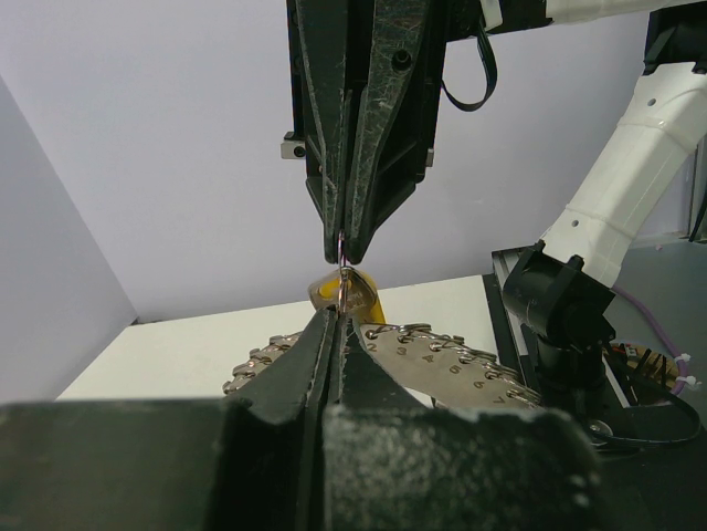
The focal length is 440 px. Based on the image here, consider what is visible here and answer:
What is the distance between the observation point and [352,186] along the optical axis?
16.8cm

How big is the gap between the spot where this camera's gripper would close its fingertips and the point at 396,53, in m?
0.106

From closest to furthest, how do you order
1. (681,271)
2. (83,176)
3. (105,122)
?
1. (681,271)
2. (105,122)
3. (83,176)

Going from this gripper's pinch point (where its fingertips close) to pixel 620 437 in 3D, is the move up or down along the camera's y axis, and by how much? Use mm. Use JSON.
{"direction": "down", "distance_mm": 133}

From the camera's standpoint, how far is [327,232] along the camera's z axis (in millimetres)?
164

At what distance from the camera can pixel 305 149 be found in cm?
21.8

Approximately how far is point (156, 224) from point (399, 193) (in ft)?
2.387

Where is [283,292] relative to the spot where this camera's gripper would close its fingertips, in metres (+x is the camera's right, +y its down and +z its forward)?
(-0.127, 0.026, 0.700)

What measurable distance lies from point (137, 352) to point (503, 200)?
2.245ft

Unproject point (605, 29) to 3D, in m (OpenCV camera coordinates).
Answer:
(0.335, -0.316, 0.564)

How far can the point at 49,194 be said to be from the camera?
2.546ft

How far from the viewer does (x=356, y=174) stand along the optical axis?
16.7 centimetres

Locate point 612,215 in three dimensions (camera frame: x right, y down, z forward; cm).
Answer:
(22.6, -4.8, 37.3)

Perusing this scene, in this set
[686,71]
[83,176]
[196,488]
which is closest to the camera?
[196,488]

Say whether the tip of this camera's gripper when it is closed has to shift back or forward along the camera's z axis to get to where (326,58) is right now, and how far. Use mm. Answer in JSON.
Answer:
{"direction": "forward", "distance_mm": 23}

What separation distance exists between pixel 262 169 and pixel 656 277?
61.3 centimetres

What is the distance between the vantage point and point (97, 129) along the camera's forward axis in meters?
0.746

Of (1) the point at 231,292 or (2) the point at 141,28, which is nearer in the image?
(2) the point at 141,28

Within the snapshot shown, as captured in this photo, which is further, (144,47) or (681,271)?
(144,47)

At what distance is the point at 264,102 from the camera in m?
0.680

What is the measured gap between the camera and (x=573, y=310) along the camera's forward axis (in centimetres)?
37.8

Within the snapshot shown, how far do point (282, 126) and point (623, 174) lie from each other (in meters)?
0.496

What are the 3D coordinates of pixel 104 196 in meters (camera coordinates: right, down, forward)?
(-0.463, -0.139, 0.809)

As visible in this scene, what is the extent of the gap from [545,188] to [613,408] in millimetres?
373

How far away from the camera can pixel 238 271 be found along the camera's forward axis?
0.842 metres

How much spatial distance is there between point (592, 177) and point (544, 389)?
220 millimetres

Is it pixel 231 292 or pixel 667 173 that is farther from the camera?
pixel 231 292
